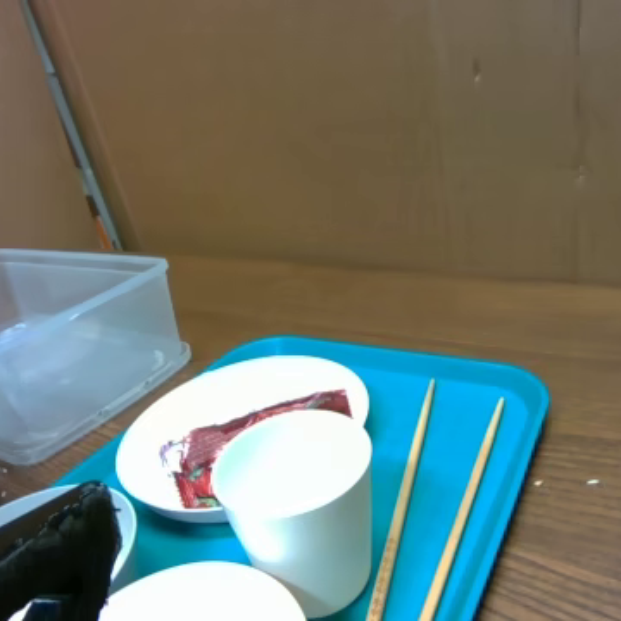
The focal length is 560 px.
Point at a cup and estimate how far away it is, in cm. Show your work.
Location: (292, 466)
Edge pixels: (226, 514), (370, 514)
Size in pixels = 370 − 226 = 144 px
True size ≈ 6.6 cm
Distance = focal length × true size ÷ size in pixels = 560 × 6.6 ÷ 144 = 25.7 cm
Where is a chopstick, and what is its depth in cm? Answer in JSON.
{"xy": [495, 420], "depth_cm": 40.5}
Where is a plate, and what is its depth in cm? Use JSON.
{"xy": [238, 388], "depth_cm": 47.9}
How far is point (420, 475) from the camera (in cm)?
36.9
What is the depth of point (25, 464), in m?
0.441
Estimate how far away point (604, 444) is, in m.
0.377
